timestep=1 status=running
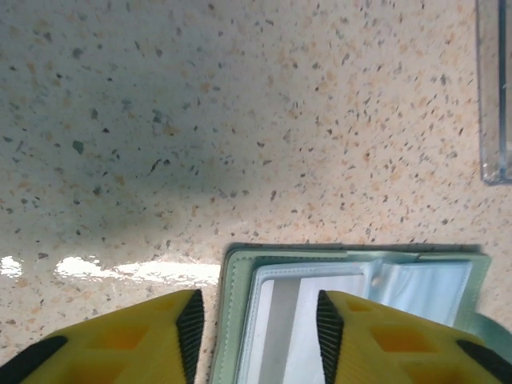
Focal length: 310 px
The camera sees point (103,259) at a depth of 11.3cm.
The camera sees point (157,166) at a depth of 11.2cm.
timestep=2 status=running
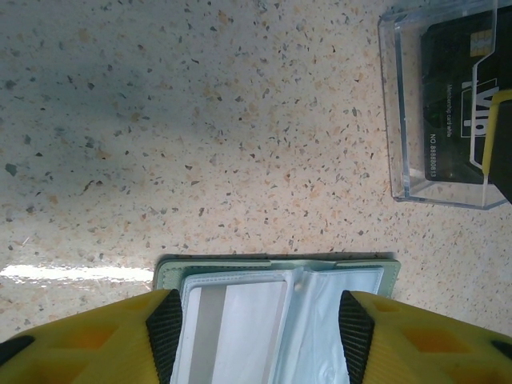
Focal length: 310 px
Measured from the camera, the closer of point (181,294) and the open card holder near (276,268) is point (181,294).
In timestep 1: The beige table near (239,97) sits 11.5cm from the camera.
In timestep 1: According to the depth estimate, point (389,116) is 13.9cm from the camera.
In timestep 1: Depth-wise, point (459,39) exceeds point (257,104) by 2.3cm.
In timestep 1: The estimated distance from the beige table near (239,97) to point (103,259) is 7.8cm.
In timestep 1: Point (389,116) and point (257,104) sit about 6.3cm from each other.
